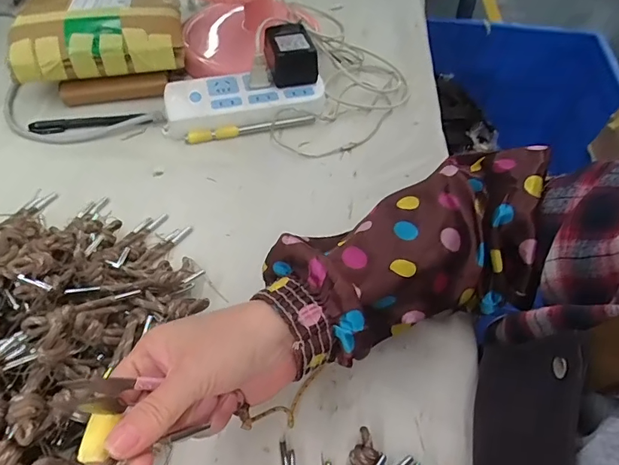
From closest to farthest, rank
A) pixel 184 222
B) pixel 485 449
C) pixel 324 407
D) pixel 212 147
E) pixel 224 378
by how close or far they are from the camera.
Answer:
1. pixel 224 378
2. pixel 485 449
3. pixel 324 407
4. pixel 184 222
5. pixel 212 147

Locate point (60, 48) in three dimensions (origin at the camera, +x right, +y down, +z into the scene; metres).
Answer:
(-0.276, -0.204, 0.496)

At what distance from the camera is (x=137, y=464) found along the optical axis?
0.220 metres

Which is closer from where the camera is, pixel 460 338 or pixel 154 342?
pixel 154 342

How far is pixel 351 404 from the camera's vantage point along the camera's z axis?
332 millimetres

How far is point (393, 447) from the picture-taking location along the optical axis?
312 mm

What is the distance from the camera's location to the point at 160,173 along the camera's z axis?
1.551 ft

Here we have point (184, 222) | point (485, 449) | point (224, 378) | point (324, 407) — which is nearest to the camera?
point (224, 378)

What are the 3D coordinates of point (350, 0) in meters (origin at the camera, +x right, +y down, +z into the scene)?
(0.071, -0.401, 0.778)

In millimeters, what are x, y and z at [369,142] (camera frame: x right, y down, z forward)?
(67, -100, 503)

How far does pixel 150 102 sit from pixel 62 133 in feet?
0.341

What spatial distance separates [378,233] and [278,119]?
0.823 ft

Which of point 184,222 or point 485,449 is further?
point 184,222

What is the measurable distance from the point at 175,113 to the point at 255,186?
0.130m

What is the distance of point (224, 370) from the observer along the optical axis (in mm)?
239

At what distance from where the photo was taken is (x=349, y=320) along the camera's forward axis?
10.72 inches

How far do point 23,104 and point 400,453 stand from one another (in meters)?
0.552

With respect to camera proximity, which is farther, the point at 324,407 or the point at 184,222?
the point at 184,222

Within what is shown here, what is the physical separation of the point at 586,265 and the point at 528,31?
1151mm

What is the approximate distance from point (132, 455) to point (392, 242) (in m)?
0.200

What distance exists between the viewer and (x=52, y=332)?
0.279 m

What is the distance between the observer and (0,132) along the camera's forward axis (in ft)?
1.677

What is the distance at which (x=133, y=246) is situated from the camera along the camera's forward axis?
1.315 ft
